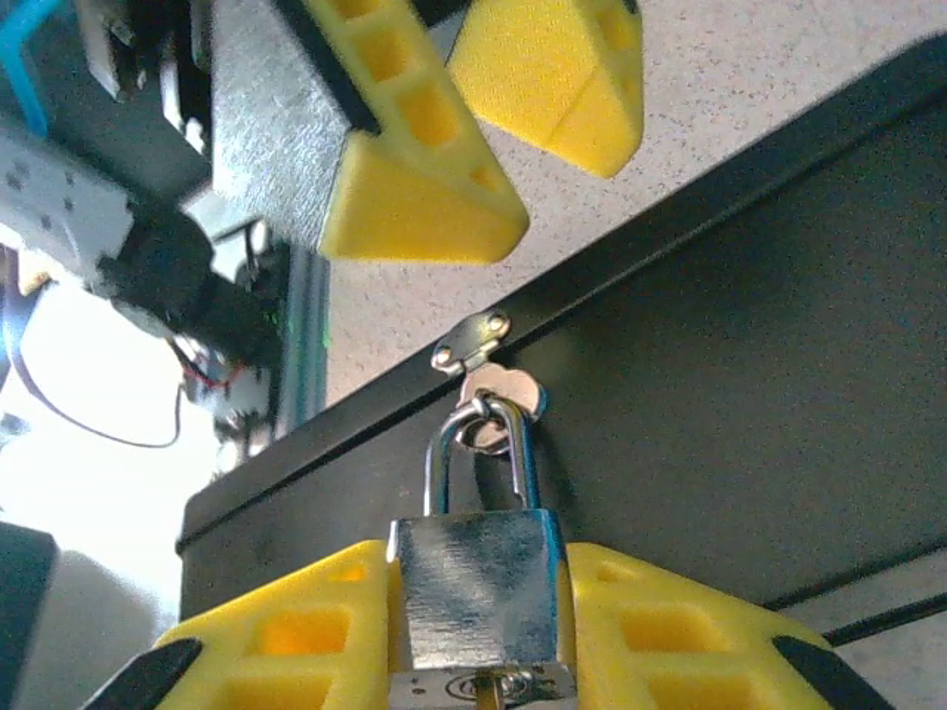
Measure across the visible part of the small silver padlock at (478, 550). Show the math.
Actual size ≈ 2.7 cm
Edge pixels: (388, 551), (564, 550)
Apparent size = sqrt((564 - 388)^2 + (551 - 550)^2) = 176 px
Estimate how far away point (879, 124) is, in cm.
10.5
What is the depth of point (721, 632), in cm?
6.5
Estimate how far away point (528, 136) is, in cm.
15.4
